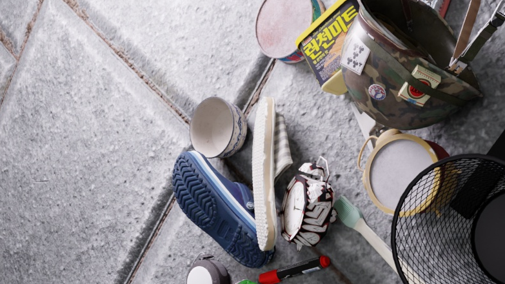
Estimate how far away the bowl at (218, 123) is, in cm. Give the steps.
Edges: (218, 96), (218, 158)
Physical size ≈ 11.6 cm
Size in pixels = 158 - 96 = 62 px
Focal length ≈ 590 px
Depth = focal length · physical size / size in pixels = 590 · 11.6 / 62 = 110.4 cm
